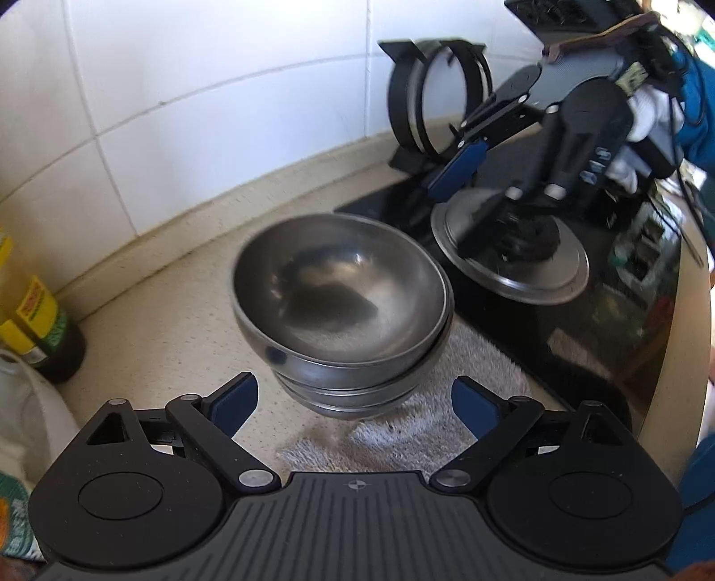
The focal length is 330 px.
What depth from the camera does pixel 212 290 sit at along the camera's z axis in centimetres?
30.9

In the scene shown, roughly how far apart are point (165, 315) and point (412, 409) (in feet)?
0.796

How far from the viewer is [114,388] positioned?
0.770 ft

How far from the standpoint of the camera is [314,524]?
0.153 ft

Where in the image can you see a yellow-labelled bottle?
(40,322)

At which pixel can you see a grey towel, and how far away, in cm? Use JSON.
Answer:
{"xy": [447, 429], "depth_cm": 22.4}

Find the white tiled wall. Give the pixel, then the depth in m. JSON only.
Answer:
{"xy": [201, 90], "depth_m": 0.249}

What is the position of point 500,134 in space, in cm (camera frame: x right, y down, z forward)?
(10.3, -12.0, 20.0)

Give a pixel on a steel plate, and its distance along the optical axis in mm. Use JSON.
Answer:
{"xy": [510, 259], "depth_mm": 324}

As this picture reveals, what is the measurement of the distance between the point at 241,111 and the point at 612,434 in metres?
0.380

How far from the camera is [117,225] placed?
0.891 ft

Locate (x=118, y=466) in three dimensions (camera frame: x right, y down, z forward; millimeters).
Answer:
(-52, 36, 52)

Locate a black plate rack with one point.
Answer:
[429,94]

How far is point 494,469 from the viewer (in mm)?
61

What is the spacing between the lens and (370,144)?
431mm

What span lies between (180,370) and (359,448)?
16.2 cm

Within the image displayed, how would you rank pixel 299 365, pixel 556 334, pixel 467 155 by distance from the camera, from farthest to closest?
pixel 556 334 > pixel 467 155 > pixel 299 365

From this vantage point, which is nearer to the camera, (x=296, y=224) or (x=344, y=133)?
(x=296, y=224)

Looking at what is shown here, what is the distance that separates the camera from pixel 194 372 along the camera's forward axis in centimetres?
25.2

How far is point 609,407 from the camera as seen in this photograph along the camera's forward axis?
0.218m

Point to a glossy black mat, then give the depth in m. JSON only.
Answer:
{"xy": [558, 335], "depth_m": 0.270}

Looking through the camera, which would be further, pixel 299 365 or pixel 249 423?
pixel 249 423

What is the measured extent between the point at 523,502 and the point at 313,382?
103 mm
